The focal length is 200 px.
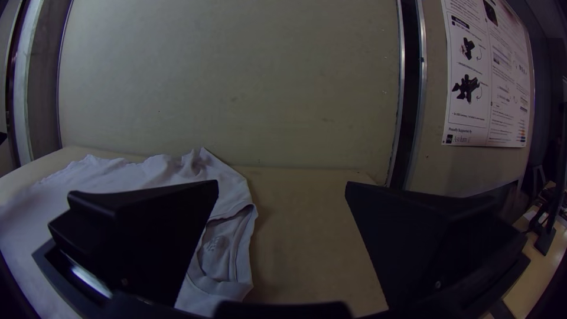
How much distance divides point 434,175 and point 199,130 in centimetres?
82.7

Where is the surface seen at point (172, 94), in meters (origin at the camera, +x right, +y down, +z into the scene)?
(-0.330, -0.122, 0.541)

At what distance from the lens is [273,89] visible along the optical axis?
54.3 centimetres

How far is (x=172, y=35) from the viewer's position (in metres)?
0.509

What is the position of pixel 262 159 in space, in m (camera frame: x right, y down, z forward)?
(-0.057, 0.071, 0.575)

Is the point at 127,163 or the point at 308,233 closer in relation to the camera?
the point at 308,233

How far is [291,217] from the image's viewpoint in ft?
1.089

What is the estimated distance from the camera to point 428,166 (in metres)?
0.582

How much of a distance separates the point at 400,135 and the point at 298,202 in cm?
40.7

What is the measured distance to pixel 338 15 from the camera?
506mm

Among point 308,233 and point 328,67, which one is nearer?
point 308,233

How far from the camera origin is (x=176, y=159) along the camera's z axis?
56.1 cm

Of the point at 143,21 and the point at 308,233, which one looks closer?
the point at 308,233

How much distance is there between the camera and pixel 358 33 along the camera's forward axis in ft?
1.690

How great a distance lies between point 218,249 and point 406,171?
0.613 meters

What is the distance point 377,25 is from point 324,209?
54.3 cm

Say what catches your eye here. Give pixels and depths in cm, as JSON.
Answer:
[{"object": "collar", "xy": [227, 248], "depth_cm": 24.1}]

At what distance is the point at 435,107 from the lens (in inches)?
21.32
